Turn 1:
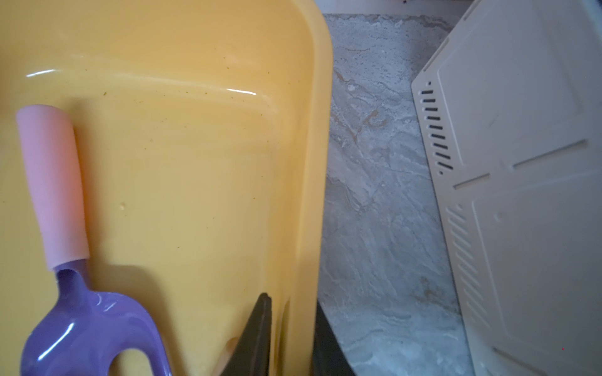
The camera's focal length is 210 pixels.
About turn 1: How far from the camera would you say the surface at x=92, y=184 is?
Somewhere near 5.1 in.

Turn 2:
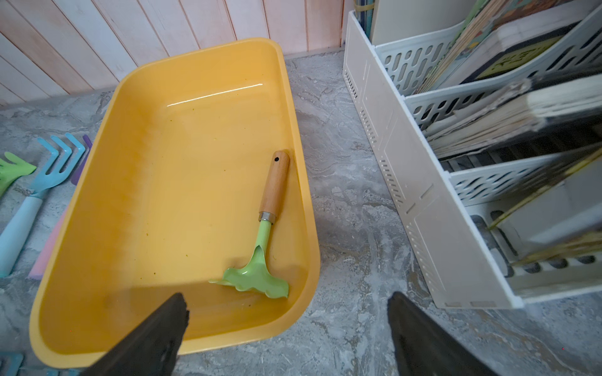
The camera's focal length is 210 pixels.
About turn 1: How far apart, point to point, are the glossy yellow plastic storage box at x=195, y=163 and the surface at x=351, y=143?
Around 4.3 in, point to point.

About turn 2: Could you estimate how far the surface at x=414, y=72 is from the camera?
10.8 in, roughly.

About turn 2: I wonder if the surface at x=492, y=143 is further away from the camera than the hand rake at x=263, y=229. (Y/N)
N.

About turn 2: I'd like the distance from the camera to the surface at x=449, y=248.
6.5 in or so.

